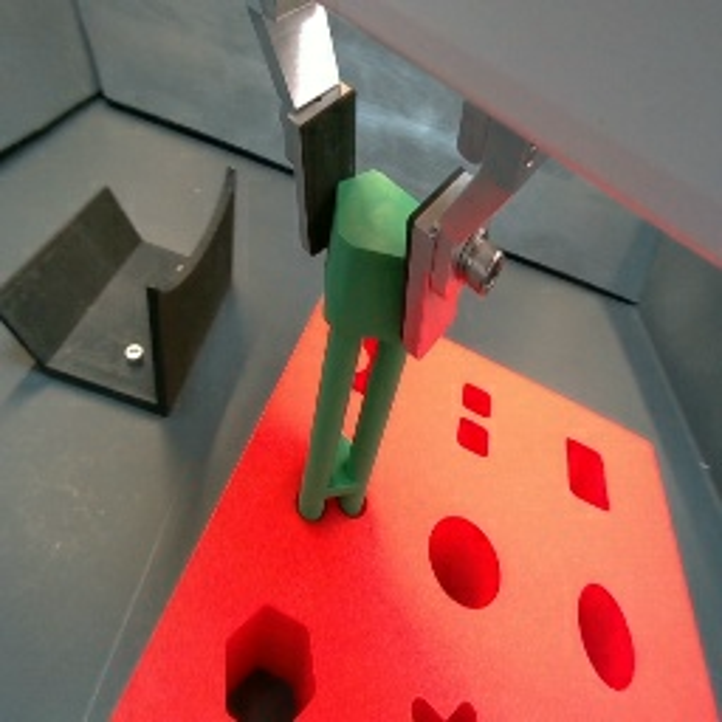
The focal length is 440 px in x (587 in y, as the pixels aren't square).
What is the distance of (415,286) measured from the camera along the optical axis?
0.122 meters

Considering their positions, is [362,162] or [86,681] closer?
[86,681]

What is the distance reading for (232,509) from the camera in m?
0.191

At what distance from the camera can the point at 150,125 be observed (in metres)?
0.487

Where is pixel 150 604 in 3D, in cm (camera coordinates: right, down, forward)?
(-10.0, 9.0, 21.5)

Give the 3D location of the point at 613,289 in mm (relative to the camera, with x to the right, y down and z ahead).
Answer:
(295, -61, 494)

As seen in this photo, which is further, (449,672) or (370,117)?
(370,117)

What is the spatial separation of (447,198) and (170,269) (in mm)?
287

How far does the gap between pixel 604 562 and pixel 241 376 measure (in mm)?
237

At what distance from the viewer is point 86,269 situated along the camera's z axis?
12.19 inches

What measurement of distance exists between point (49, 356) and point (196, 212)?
177 millimetres

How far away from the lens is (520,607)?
0.657 feet

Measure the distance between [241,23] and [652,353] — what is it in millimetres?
522

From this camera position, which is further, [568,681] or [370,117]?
[370,117]

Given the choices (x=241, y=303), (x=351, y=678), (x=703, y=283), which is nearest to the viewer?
(x=351, y=678)

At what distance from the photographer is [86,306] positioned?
304 millimetres

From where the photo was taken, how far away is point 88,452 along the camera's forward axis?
0.831 ft

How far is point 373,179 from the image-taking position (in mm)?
147

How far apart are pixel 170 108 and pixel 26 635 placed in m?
0.426

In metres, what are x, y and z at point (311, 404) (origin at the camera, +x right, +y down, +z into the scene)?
(-0.023, 0.018, 0.241)

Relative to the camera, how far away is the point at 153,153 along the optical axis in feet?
1.494

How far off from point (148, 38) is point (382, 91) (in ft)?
0.881

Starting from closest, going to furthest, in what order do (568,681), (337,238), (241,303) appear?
(337,238) → (568,681) → (241,303)
